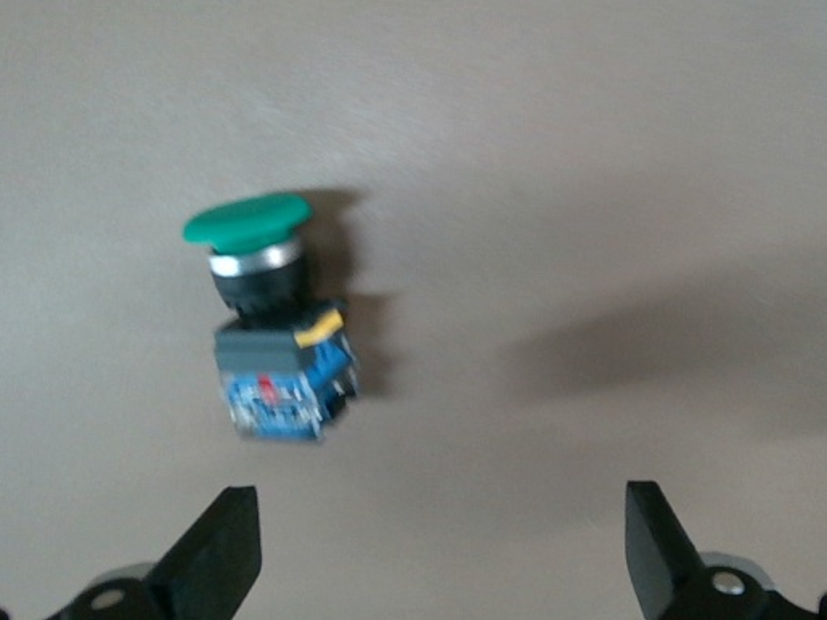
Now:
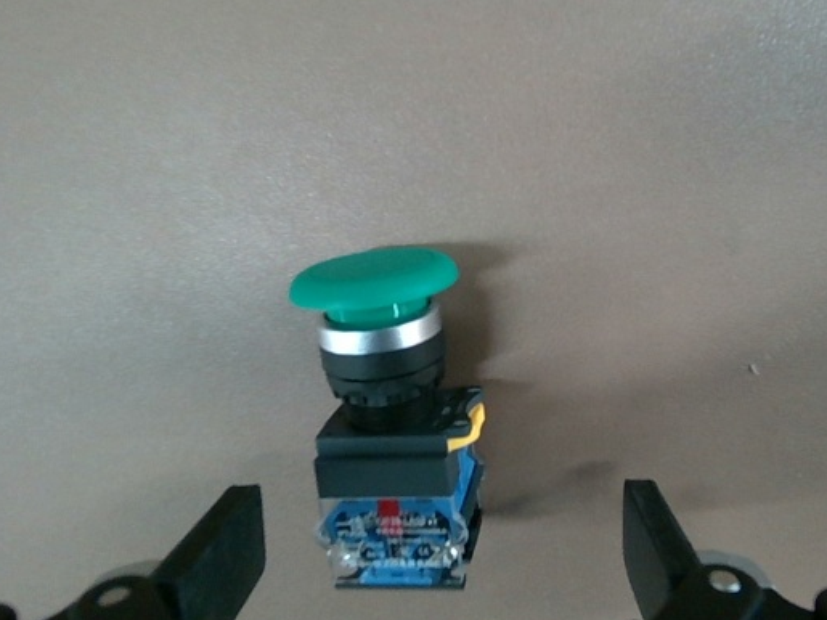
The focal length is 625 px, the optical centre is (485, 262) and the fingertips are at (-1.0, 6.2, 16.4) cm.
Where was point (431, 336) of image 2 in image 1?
[291, 261]
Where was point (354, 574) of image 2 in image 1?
[250, 430]
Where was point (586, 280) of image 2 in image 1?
[414, 216]
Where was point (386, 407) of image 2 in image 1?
[256, 313]
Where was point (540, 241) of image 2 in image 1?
[382, 188]
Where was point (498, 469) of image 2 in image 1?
[366, 361]
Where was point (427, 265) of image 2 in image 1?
[285, 207]
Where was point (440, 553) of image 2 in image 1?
[303, 417]
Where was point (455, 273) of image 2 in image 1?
[306, 213]
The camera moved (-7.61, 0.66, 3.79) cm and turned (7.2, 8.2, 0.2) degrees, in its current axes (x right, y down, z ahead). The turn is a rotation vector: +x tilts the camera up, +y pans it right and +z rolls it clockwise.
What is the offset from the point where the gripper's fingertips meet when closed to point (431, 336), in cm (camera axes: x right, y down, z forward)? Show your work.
Same point in image 1: (291, 261)
Lens distortion: small
Corrected for the turn = (291, 261) rotated by (-7.2, -8.2, -0.2) degrees = (186, 343)
Disparity in x = 186 - 431 = -245 px
Pixels from centre = 186 - 485 = -299 px
Depth = (focal length * move right - pixels from centre * move ahead) / disparity = (625 * (-7.61) - (-299) * 3.79) / (-245) = (-4756.25 - (-1133.21)) / (-245) = -3623.04 / (-245) = 14.8 cm
Right of the camera = (x - centre x) * depth / focal length = (431 - 485) * 14.8 / 625 = -1.3 cm
Down from the camera = (y - centre y) * depth / focal length = (336 - 262) * 14.8 / 625 = 1.8 cm
From the fingertips = (right, down, depth) - fingertips = (-1.3, 1.8, 14.8) - (-1.0, 6.2, 16.4) = (-0.3, -4.4, -1.6) cm
Would the fingertips close on that exact spot? no
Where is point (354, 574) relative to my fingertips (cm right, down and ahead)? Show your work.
Same point in image 1: (250, 430)
Lens distortion: small
Corrected for the turn = (250, 430) rotated by (-7.2, -8.2, -0.2) degrees = (128, 534)
Disparity in x = 128 - 354 = -226 px
Pixels from centre = 128 - 485 = -357 px
Depth = (focal length * move right - pixels from centre * move ahead) / disparity = (625 * (-7.61) - (-357) * 3.79) / (-226) = (-4756.25 - (-1353.03)) / (-226) = -3403.22 / (-226) = 15.1 cm
Right of the camera = (x - centre x) * depth / focal length = (354 - 485) * 15.1 / 625 = -3.2 cm
Down from the camera = (y - centre y) * depth / focal length = (574 - 262) * 15.1 / 625 = 7.5 cm
From the fingertips = (right, down, depth) - fingertips = (-3.2, 7.5, 15.1) - (-1.0, 6.2, 16.4) = (-2.2, 1.3, -1.3) cm
Would the fingertips close on that exact spot? maybe
